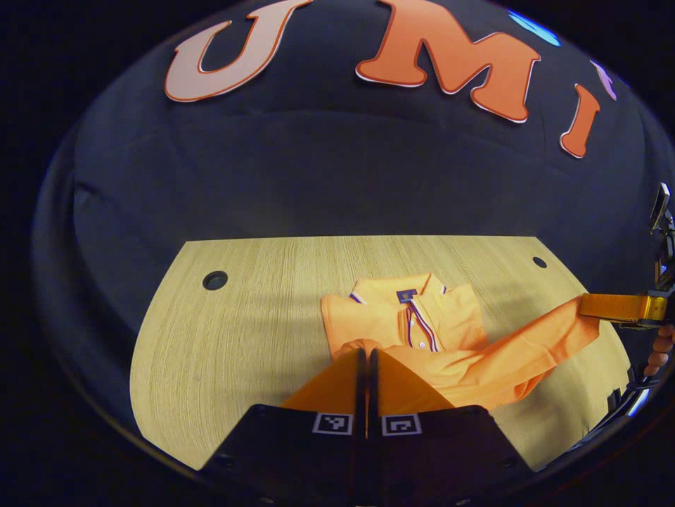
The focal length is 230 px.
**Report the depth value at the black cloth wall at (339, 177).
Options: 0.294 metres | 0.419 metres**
0.419 metres

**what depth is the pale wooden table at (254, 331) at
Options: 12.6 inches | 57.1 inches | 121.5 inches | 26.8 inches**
12.6 inches

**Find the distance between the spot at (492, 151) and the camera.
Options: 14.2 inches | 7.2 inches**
14.2 inches

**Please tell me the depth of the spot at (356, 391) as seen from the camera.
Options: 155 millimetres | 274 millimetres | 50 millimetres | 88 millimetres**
88 millimetres

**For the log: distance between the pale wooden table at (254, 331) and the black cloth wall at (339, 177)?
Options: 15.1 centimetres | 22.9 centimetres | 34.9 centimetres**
34.9 centimetres

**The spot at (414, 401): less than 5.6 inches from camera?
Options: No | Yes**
Yes

